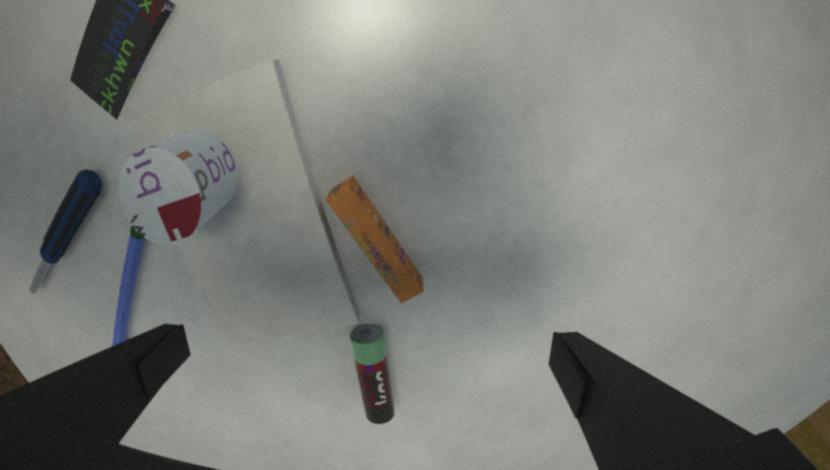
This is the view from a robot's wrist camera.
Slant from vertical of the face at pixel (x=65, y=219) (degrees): 81
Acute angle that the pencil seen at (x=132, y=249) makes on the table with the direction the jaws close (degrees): 58
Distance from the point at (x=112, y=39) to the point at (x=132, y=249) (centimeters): 11.2
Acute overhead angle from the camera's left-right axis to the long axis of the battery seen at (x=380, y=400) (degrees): 86
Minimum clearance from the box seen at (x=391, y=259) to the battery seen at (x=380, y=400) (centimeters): 2.5
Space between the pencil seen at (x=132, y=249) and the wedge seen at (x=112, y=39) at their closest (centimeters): 5.0
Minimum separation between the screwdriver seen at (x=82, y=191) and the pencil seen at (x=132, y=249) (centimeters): 2.6
